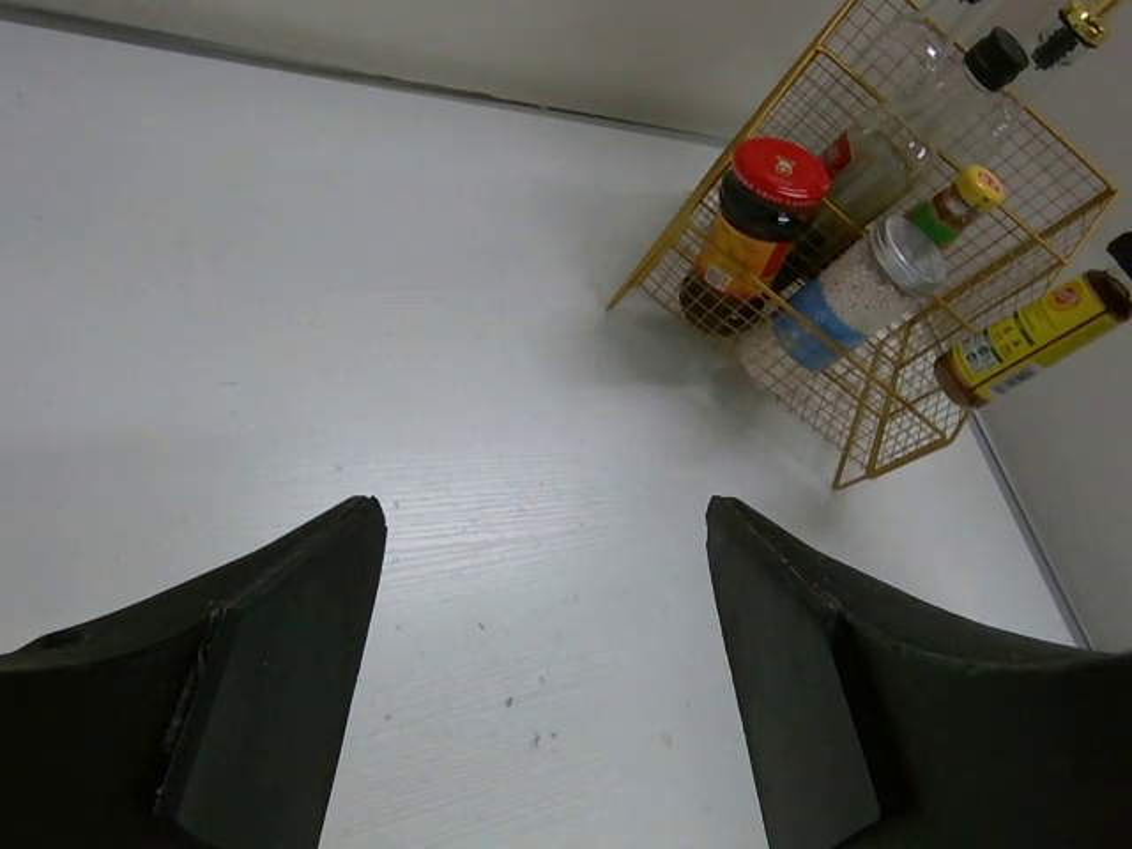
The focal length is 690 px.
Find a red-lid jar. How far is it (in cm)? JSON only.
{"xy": [772, 186], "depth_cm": 43.4}
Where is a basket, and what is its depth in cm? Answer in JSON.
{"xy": [1058, 181], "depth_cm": 70.7}
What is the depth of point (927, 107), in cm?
44.1
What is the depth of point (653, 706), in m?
0.438
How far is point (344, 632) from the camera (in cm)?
12.4
